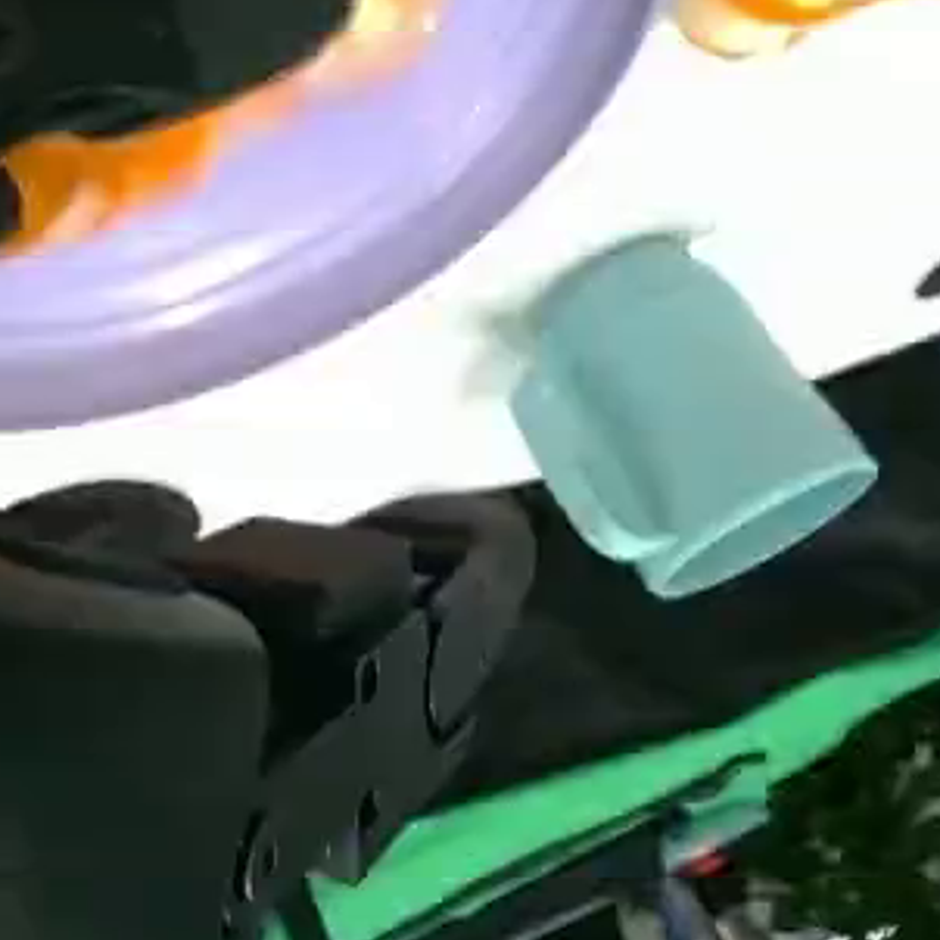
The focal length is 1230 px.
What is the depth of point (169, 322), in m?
0.294
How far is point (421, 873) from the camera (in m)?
0.829
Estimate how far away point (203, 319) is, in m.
0.297
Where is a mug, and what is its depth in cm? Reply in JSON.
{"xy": [683, 440], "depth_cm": 35.4}
